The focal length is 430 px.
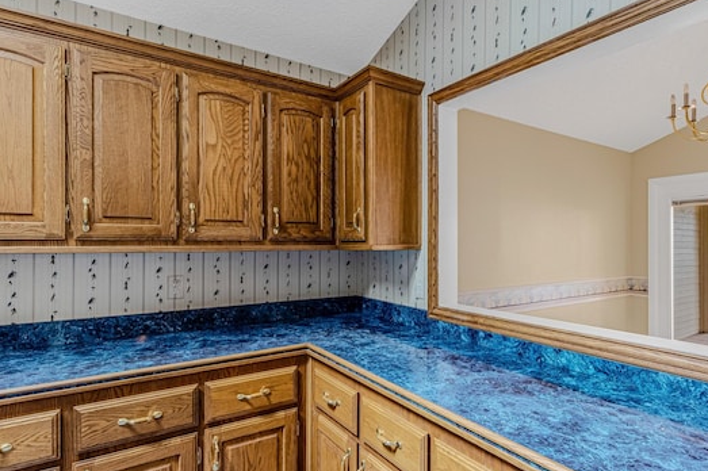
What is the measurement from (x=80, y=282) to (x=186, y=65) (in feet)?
3.68

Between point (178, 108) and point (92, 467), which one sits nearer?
point (92, 467)

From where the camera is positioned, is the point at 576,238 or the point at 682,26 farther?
the point at 576,238

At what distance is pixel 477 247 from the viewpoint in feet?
10.6

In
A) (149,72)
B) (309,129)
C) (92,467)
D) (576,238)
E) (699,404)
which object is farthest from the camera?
(576,238)

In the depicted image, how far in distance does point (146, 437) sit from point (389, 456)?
2.95 feet

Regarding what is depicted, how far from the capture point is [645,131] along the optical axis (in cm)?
404

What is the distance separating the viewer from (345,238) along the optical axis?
2.31m

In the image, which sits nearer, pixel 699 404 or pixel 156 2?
pixel 699 404

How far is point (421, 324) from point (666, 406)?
1228 millimetres

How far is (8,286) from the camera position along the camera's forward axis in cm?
194

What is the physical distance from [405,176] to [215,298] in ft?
4.03

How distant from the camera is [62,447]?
4.79 feet

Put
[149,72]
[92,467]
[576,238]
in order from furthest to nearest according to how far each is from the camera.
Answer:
[576,238]
[149,72]
[92,467]

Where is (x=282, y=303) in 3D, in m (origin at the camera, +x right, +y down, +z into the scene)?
(-0.42, 0.41, 2.55)

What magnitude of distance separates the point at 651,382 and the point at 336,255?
1.89 m

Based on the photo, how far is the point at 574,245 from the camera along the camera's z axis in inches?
155

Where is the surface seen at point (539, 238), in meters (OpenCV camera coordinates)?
(1.63, 0.03, 3.65)

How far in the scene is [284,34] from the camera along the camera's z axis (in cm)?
239

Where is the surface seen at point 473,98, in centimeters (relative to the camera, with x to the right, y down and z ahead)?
(57, -65, 203)

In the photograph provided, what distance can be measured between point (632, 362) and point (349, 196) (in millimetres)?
1459

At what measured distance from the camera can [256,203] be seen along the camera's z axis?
2.16m

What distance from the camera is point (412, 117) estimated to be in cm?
224
